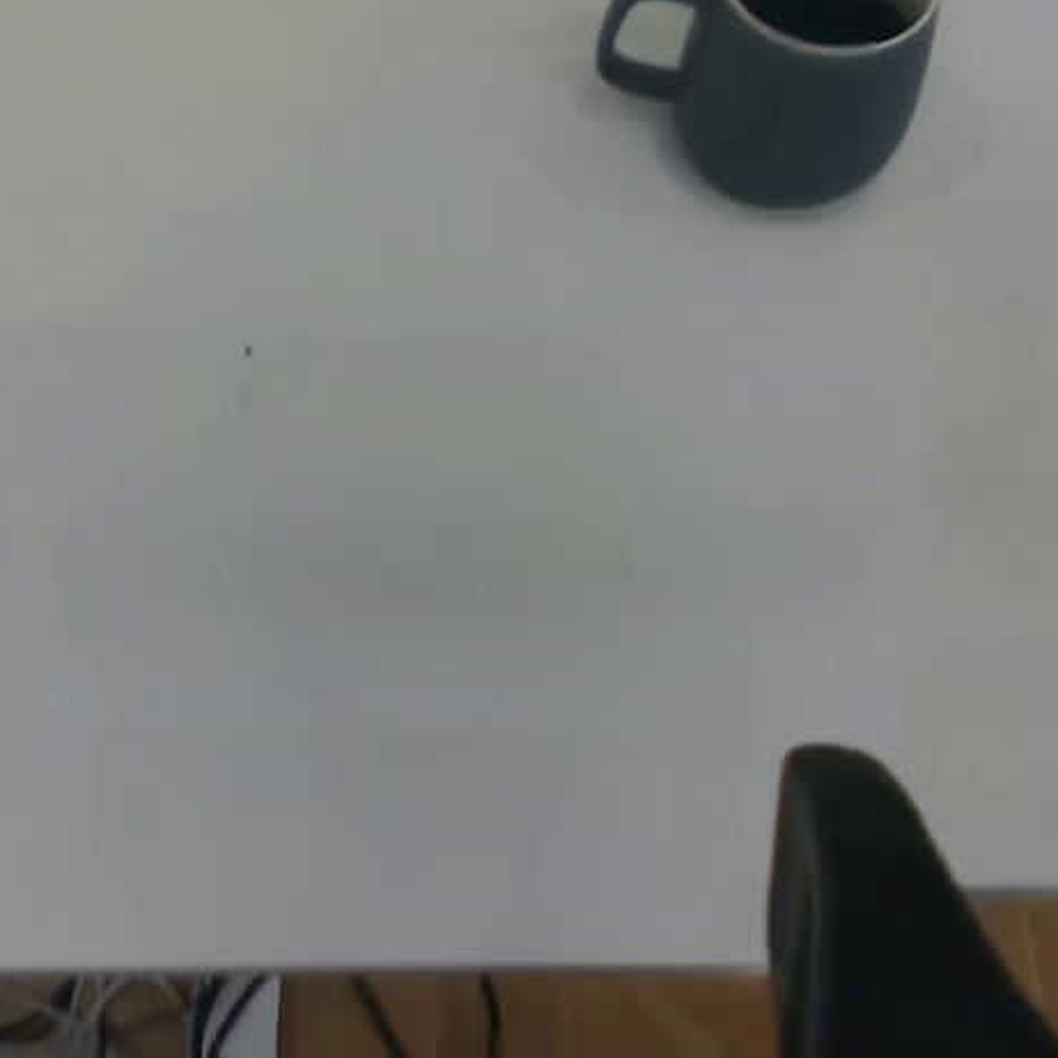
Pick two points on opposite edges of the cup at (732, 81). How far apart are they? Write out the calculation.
Actual size ≈ 13.1 cm
Edge pixels: (607, 81), (921, 81)
Apparent size = 921 − 607 = 314 px
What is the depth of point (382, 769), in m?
0.48
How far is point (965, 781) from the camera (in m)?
0.48
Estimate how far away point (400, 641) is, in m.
0.50
